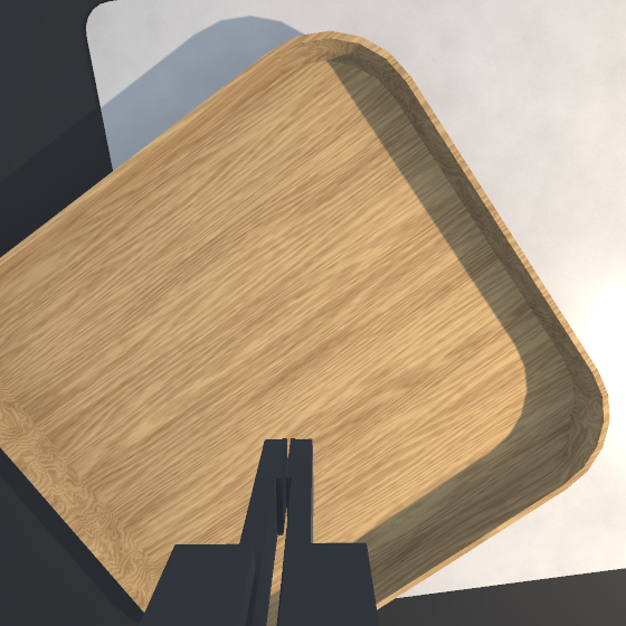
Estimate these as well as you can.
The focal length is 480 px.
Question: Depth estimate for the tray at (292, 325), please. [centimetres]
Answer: About 30.0 cm

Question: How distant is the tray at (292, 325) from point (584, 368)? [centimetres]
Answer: About 17.4 cm

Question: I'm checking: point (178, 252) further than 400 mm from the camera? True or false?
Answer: False

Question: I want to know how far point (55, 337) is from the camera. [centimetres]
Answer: About 29.9 cm

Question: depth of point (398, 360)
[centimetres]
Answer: About 30.4 cm

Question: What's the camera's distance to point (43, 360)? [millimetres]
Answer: About 301 mm

